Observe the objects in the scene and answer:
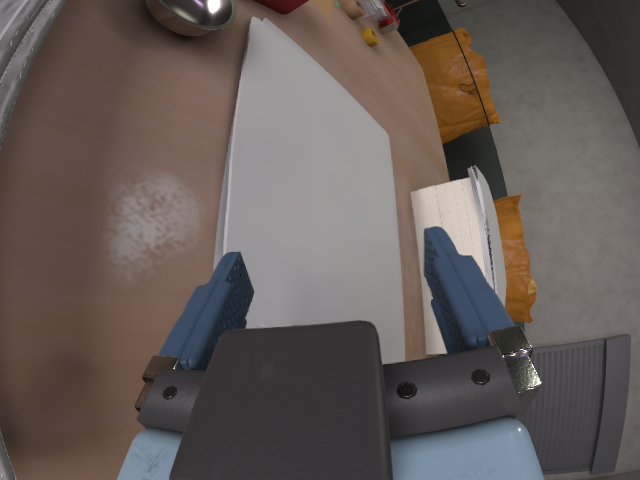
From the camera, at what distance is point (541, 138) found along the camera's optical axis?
9.839ft

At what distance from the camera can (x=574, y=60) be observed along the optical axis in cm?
266.7

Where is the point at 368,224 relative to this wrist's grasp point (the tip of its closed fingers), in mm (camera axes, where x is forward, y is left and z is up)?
(318, -69, 36)

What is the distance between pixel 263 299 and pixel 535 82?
464.4 centimetres

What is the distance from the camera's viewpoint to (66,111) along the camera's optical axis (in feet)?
0.509

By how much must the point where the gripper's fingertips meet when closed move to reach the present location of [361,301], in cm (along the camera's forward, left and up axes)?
(26.3, -5.1, -7.5)

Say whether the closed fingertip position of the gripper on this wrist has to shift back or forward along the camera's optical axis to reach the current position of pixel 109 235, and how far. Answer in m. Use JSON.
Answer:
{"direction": "forward", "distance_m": 0.022}

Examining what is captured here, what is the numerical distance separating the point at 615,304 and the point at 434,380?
155.88 inches

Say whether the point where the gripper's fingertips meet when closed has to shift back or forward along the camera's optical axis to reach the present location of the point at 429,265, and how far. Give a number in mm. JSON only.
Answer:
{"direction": "back", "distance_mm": 19}

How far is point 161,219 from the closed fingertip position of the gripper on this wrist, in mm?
146

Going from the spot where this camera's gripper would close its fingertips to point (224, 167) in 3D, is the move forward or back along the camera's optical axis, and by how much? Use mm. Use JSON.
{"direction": "forward", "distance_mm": 119}

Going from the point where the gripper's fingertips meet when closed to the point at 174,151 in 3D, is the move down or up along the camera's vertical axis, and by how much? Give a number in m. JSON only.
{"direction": "up", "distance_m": 0.087}

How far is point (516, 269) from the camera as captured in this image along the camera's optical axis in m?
1.438

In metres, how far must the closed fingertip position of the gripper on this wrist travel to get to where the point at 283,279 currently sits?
0.156

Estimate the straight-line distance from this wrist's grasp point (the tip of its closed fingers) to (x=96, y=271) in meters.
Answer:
0.160

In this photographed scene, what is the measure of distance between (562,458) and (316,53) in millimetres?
4405

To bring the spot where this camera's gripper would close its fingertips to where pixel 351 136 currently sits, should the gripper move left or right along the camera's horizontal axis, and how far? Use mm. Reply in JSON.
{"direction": "right", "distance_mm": 45}

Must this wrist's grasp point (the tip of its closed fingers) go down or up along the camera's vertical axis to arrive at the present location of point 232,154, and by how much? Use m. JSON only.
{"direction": "up", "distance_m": 0.093}

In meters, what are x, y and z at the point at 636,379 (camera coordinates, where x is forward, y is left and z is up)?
(1.826, -3.551, -1.565)

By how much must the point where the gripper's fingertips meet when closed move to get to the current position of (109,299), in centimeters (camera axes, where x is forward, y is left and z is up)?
(1.5, 15.2, -2.9)
